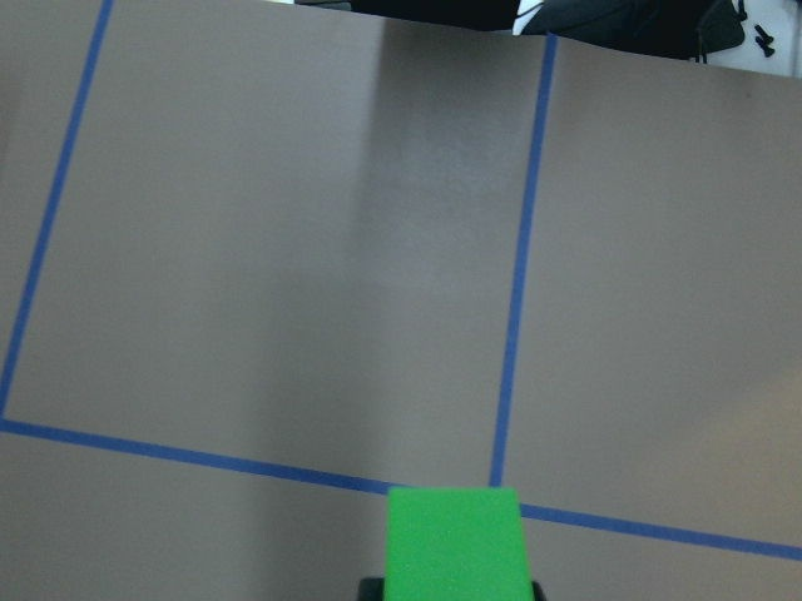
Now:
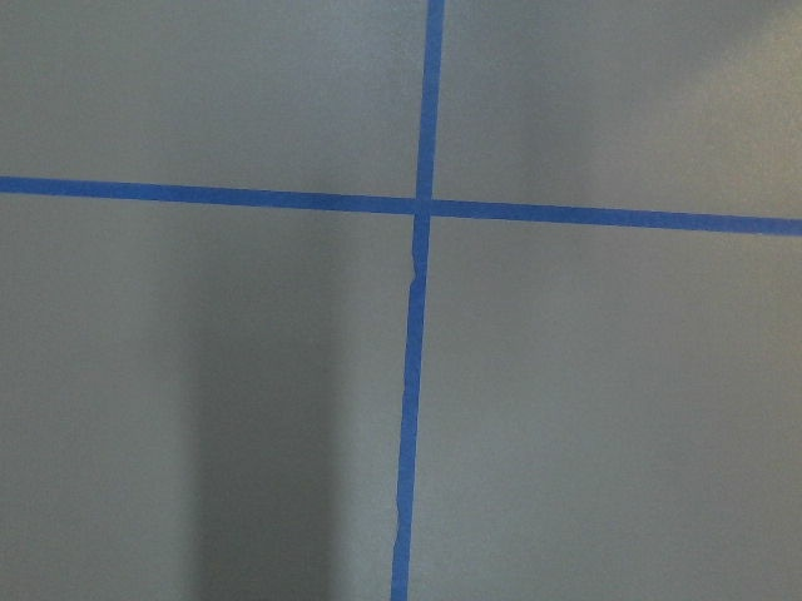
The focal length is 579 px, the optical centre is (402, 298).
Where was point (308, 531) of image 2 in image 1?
out of view
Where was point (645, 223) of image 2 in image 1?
[670, 535]
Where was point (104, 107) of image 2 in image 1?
[265, 402]
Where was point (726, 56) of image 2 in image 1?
[732, 410]
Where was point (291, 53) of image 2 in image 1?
[409, 376]
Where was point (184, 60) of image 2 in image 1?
[329, 373]
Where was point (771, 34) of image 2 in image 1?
[766, 396]
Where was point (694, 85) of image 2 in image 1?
[709, 430]
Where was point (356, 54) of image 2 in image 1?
[457, 382]
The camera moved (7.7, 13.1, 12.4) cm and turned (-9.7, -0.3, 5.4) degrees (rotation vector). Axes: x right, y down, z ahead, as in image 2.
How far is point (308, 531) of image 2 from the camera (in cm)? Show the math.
In image 1: out of view, so can't triangulate
Depth by eye ≈ 35.0 cm
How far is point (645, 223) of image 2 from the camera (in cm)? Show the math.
In image 1: (670, 535)
Lens distortion: small
With the camera's turn undone = (670, 535) rotated by (9.7, 0.3, -5.4) degrees = (676, 403)
Shift in y = 403 - 223 = 180 px
Pixels from centre = 403 - 298 = 105 px
Depth = (focal length × move down - pixels from centre × move ahead) / shift = (579 × 13.1 - 105 × 12.4) / 180 = (7584.9 - 1302) / 180 = 6282.9 / 180 = 34.9 cm
